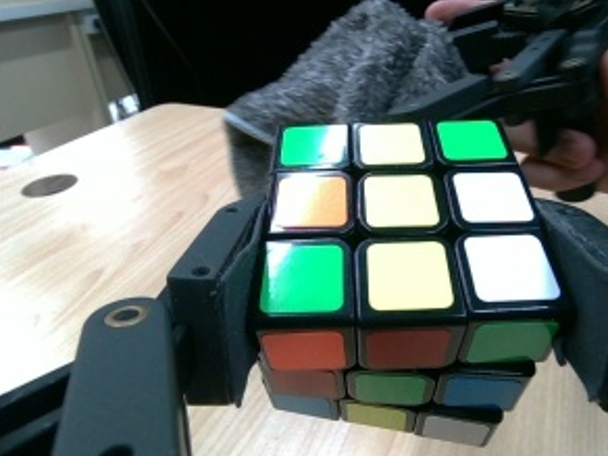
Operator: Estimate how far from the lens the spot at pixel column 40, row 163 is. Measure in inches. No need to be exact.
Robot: Maybe 20 in.
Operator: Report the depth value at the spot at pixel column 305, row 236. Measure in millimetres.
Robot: Close to 85 mm.
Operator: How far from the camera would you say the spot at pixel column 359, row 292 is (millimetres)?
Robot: That's 76 mm.
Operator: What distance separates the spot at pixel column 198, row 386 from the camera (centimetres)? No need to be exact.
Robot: Close to 8 cm.
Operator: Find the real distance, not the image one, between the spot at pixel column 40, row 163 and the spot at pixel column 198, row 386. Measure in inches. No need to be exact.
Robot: Around 21 in, point to point.
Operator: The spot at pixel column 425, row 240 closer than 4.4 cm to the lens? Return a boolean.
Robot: False
